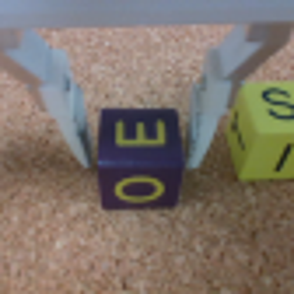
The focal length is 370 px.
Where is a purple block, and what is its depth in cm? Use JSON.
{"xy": [141, 162], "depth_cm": 14.8}
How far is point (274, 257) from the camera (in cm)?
15.8
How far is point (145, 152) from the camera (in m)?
0.150
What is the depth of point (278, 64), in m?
0.246
